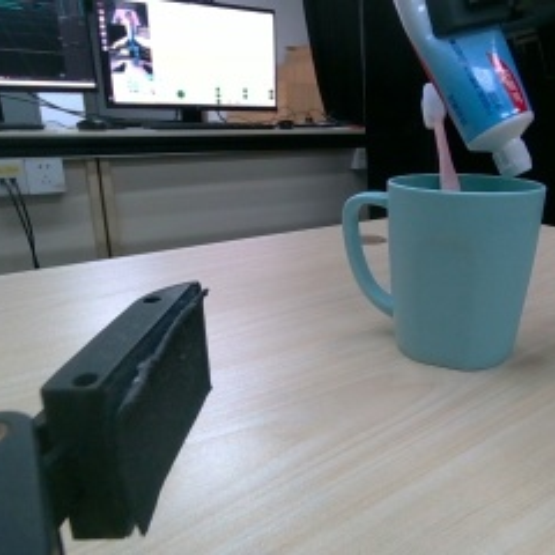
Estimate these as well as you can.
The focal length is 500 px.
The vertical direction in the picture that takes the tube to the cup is down.
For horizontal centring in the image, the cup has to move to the left.
